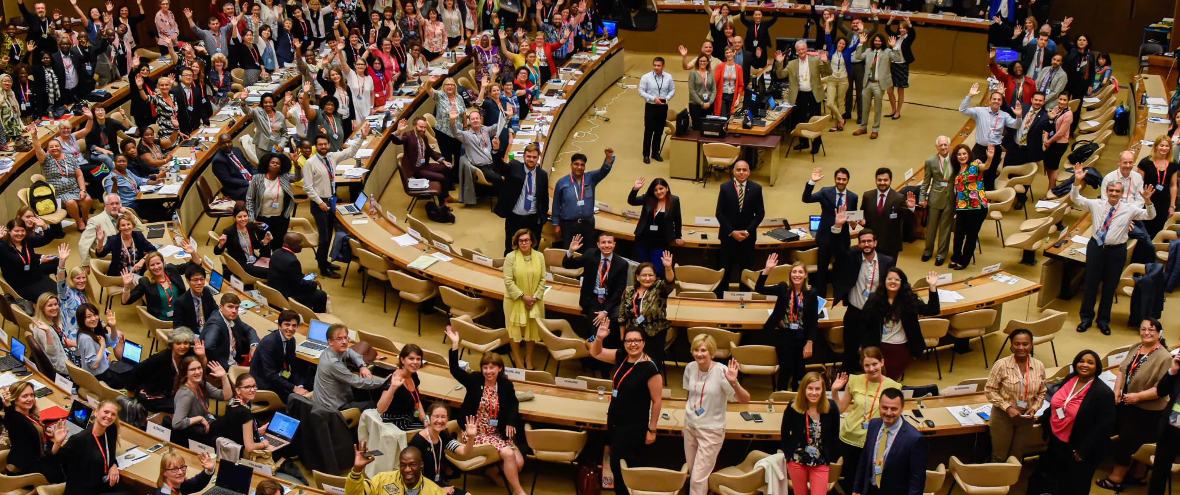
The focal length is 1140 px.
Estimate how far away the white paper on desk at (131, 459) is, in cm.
766.8
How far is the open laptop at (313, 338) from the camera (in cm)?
935.2
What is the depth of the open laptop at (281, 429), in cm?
803.9
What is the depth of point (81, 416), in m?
7.73
